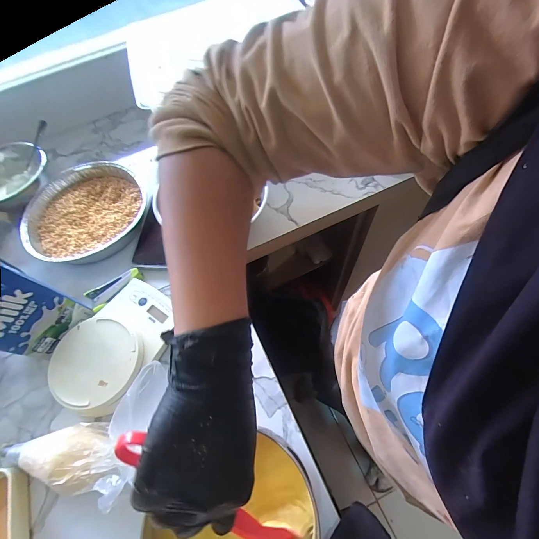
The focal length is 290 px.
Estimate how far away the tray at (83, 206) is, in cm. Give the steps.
Edge pixels: (22, 214), (144, 214)
Actual size ≈ 22.7 cm
Size in pixels = 144 − 22 = 122 px
Distance = focal length × actual size ÷ size in pixels = 290 × 22.7 ÷ 122 = 54.0 cm
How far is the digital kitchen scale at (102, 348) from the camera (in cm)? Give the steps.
Edge pixels: (160, 290), (60, 404)
Actual size ≈ 22.4 cm
Size in pixels = √((160 − 60)² + (404 − 290)²) = 152 px
Distance = focal length × actual size ÷ size in pixels = 290 × 22.4 ÷ 152 = 42.7 cm
